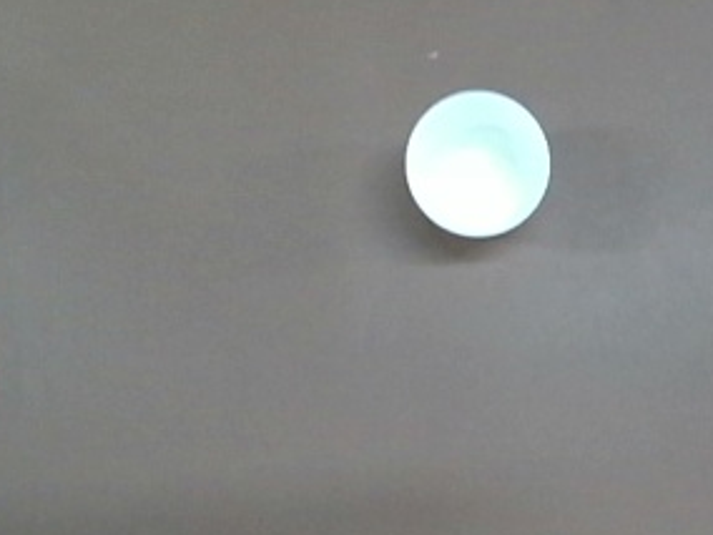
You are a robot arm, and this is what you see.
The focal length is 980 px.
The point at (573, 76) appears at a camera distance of 596 millimetres.
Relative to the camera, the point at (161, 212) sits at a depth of 631 millimetres.
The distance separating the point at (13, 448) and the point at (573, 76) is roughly 412 millimetres.
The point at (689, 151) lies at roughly 579 millimetres from the camera.
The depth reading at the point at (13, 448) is 633 millimetres.
